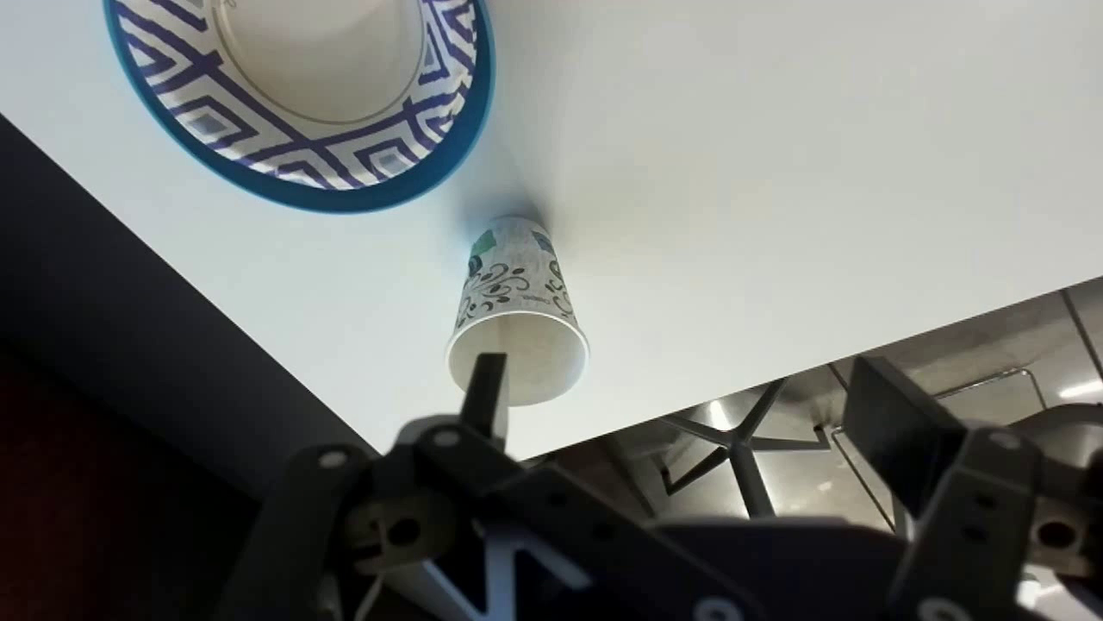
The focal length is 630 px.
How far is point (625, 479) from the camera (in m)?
2.172
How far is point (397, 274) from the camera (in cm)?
47.6
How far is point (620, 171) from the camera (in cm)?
43.2
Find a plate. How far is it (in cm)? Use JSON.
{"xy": [319, 96], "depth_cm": 33.1}
